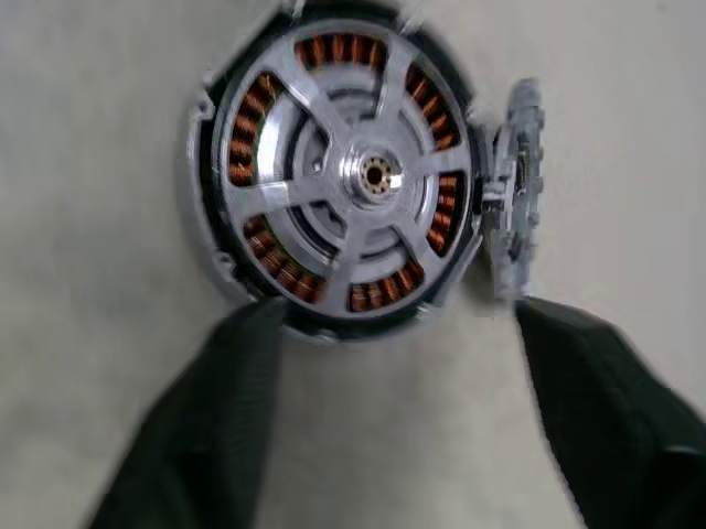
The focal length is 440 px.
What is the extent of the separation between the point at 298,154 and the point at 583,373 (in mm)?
81

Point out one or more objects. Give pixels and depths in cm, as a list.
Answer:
- spoked rotor (354, 182): 11.7 cm

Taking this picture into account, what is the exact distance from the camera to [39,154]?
0.323ft

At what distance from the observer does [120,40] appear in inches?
4.36

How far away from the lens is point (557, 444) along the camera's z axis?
0.266 ft

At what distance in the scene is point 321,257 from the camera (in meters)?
0.12

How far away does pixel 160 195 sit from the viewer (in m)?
0.11

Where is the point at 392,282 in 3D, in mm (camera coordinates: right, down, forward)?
(14, 5, 133)

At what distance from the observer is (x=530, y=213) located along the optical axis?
0.14m

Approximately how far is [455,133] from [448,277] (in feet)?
0.15

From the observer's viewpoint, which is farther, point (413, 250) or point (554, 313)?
point (413, 250)

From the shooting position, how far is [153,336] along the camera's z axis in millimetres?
108

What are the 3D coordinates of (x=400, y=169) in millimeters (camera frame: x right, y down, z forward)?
(15, -27, 123)

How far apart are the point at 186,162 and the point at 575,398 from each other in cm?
10.6

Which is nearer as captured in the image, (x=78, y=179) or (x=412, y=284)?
(x=78, y=179)

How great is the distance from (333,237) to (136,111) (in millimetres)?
60

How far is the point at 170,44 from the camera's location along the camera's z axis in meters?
0.12
